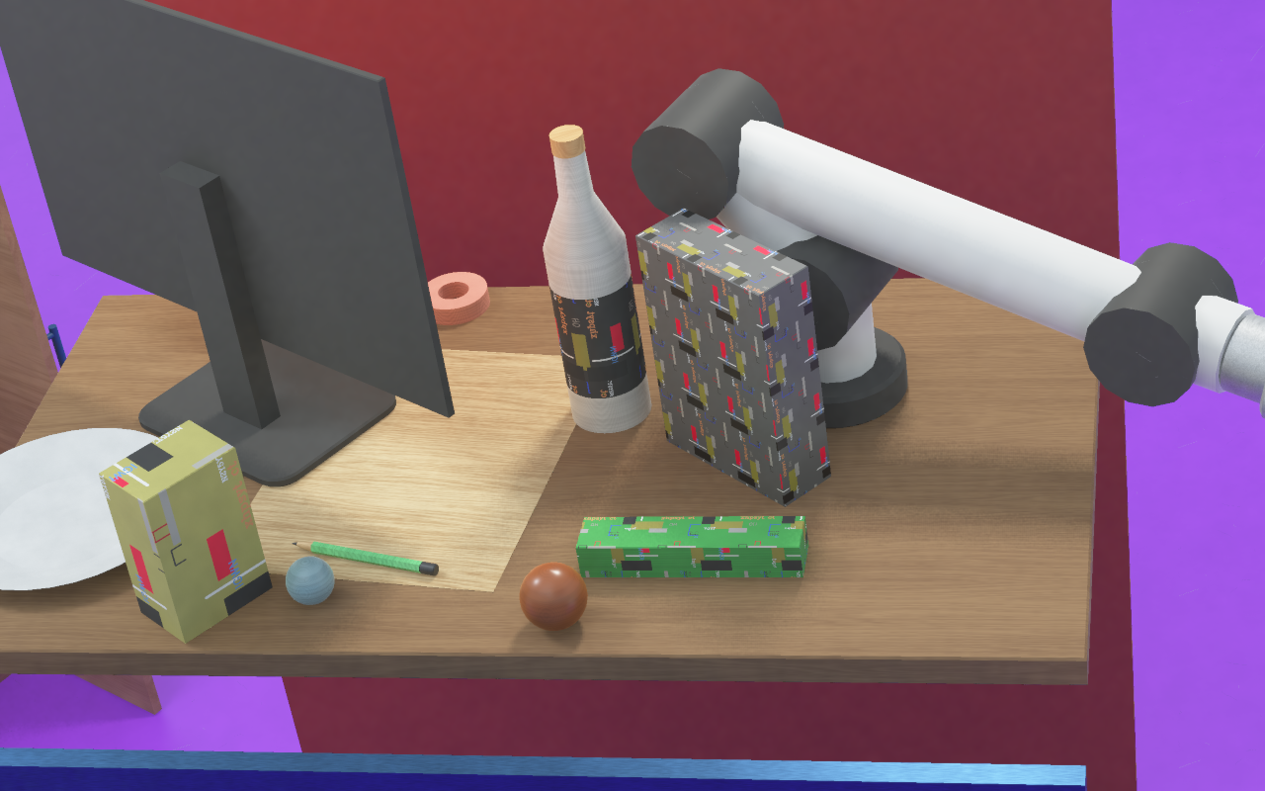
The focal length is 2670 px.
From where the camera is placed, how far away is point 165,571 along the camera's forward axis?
7.485 feet

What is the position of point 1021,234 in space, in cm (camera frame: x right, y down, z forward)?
(33.7, -13.9, 231.7)

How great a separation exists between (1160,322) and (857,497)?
0.315 meters

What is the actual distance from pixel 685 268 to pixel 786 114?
0.529m

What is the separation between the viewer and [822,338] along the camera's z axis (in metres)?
2.410

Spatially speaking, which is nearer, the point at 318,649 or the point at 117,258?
the point at 318,649

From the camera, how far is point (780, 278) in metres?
2.263

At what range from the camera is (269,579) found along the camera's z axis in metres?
2.369

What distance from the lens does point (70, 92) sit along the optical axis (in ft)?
8.298

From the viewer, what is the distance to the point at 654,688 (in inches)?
130.04

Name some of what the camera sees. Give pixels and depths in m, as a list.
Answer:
- box (693, 547): 2.291 m
- pencil (371, 558): 2.378 m

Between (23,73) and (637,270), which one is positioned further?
(637,270)

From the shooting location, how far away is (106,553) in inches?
96.15

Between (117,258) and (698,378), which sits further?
(117,258)

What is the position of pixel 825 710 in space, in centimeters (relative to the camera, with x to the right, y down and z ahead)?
(23.7, 38.6, 327.8)

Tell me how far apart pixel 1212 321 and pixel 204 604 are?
89.8 cm

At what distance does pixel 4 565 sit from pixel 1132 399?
1027 millimetres

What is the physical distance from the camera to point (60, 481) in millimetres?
2550
